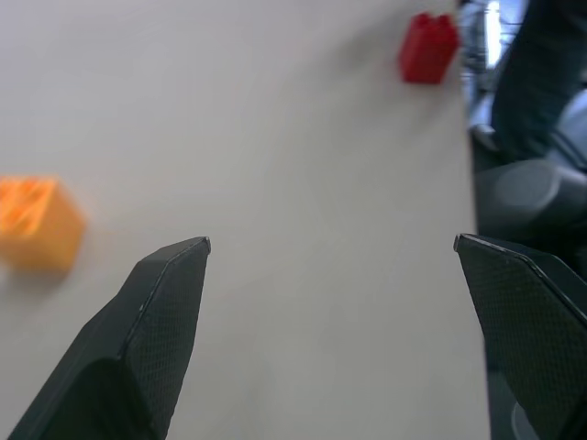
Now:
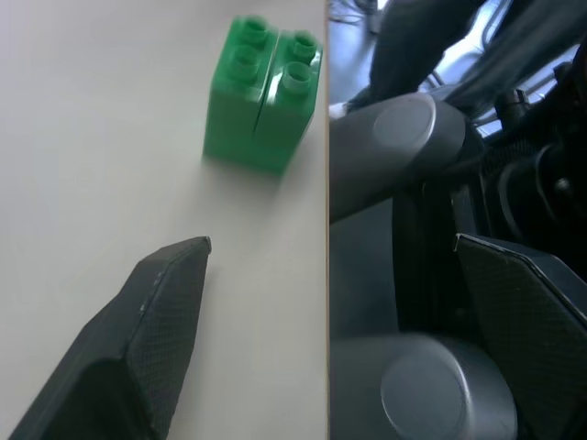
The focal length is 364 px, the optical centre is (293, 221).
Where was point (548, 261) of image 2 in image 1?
on the gripper
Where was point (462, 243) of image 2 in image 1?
on the gripper
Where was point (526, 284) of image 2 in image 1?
on the gripper
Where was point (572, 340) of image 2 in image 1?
on the gripper
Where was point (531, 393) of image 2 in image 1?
on the gripper
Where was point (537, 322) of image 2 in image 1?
on the gripper
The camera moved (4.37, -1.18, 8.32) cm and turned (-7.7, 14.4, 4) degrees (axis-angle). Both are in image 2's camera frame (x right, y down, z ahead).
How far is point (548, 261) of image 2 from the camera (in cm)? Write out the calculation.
Match in image 1: it moves with the camera, so can't triangulate
Depth by eye ≈ 7.3 cm
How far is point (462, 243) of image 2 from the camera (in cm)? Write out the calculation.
Match in image 1: it moves with the camera, so can't triangulate
Depth by eye ≈ 9.6 cm
